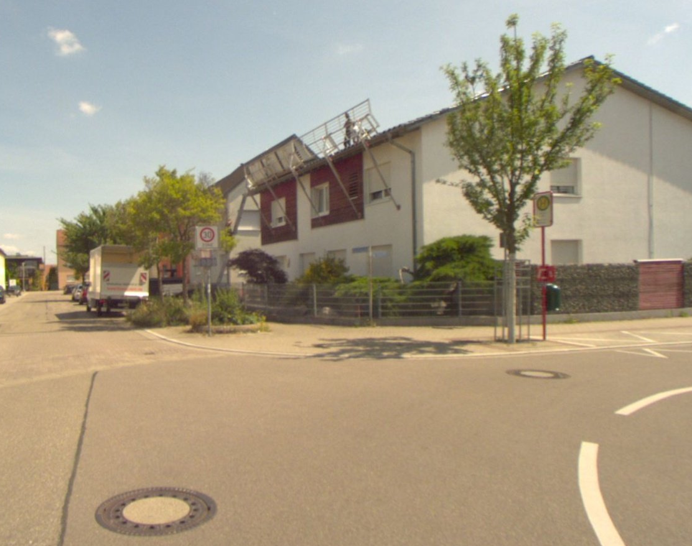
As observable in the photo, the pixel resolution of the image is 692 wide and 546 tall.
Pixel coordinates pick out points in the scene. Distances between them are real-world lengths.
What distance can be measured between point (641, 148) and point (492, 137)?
1412 cm

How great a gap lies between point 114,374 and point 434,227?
12.5 m

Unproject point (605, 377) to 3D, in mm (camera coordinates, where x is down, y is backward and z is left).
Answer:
(1704, -10397, -3970)

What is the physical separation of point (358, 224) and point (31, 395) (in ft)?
54.2

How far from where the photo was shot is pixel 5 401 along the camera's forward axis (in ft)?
22.1

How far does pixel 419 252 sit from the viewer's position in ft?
63.5

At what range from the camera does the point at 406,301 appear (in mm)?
17303

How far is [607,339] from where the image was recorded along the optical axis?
15.3m

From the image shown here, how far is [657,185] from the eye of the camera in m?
24.0

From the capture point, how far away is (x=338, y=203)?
23.9 metres

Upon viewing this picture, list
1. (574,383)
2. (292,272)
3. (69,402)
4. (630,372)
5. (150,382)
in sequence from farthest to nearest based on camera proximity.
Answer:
(292,272) > (630,372) > (574,383) > (150,382) > (69,402)

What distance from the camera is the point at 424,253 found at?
723 inches

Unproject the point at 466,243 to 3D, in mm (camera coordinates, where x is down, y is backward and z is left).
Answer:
(-864, -18346, -3280)

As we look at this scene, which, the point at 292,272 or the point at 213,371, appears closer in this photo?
the point at 213,371

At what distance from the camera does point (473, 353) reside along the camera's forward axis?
12449 millimetres

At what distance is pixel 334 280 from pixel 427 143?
5308 millimetres

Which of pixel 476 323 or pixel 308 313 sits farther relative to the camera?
pixel 308 313

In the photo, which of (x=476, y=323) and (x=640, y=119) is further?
(x=640, y=119)

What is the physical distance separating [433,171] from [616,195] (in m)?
7.71

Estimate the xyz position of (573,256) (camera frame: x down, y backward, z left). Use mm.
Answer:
(-541, -22217, -7456)

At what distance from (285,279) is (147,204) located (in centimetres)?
914

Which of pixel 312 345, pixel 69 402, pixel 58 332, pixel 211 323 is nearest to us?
pixel 69 402

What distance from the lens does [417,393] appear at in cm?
828
